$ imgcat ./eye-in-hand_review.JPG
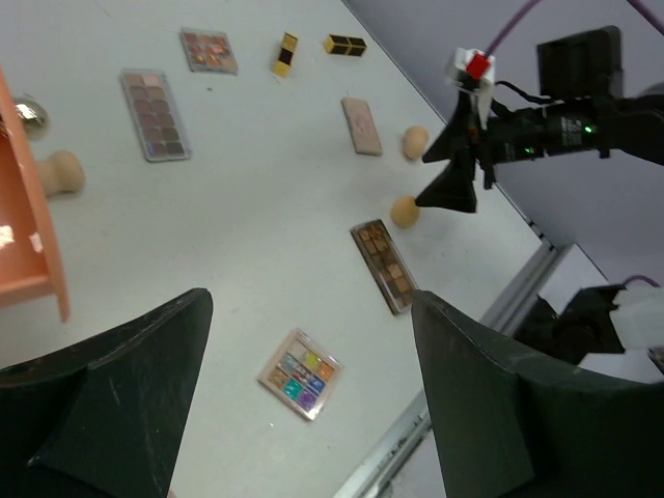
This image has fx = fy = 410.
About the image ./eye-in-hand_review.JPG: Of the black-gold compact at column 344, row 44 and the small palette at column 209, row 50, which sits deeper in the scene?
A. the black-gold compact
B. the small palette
A
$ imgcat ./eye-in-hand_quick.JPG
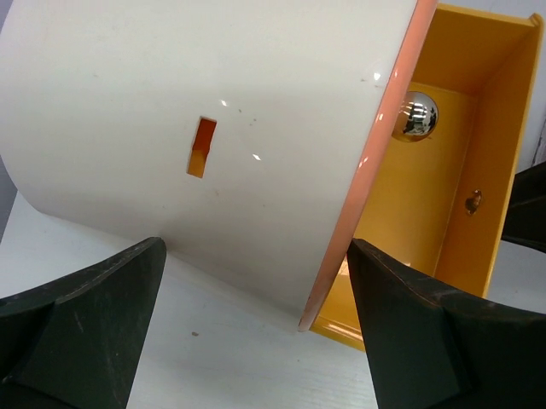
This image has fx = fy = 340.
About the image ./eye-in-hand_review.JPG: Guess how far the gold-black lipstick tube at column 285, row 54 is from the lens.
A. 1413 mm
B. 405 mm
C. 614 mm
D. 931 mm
C
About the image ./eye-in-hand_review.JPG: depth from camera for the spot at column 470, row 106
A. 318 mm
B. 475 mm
B
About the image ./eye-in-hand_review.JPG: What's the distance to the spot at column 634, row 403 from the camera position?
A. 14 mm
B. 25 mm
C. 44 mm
C
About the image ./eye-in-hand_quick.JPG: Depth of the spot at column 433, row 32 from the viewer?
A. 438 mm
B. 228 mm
B
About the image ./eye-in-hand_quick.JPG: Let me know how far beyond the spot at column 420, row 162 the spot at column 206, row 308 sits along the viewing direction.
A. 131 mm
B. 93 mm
B
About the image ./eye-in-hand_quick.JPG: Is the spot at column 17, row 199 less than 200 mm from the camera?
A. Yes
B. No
B
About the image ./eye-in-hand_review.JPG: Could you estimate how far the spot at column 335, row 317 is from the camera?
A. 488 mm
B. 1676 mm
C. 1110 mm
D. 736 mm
A
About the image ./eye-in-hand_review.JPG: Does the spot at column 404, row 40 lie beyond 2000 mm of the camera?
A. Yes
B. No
B
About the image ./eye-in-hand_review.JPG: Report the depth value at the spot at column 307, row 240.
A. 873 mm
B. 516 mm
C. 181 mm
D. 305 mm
B
